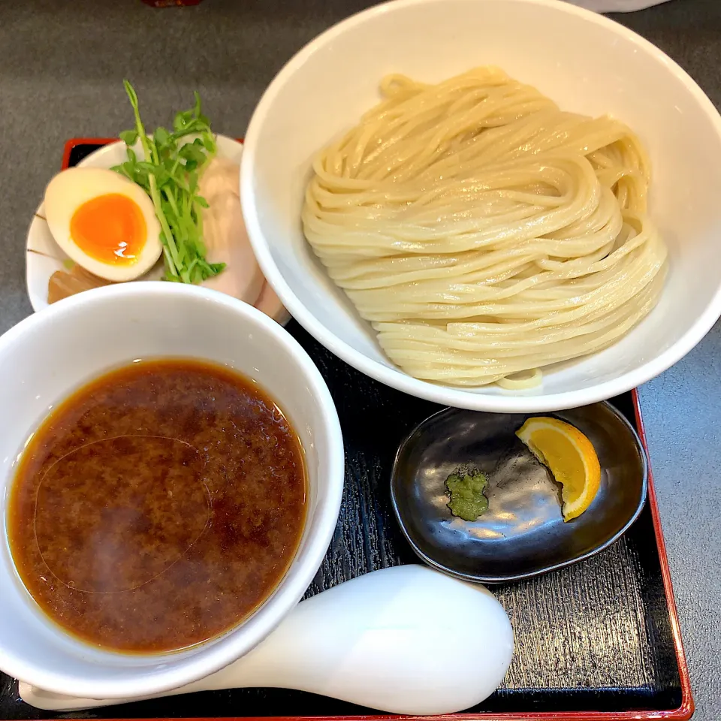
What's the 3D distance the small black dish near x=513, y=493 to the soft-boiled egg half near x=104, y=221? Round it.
approximately 20 centimetres
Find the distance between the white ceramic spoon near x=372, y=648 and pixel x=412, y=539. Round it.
approximately 4 centimetres
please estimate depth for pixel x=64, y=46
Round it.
approximately 43 centimetres
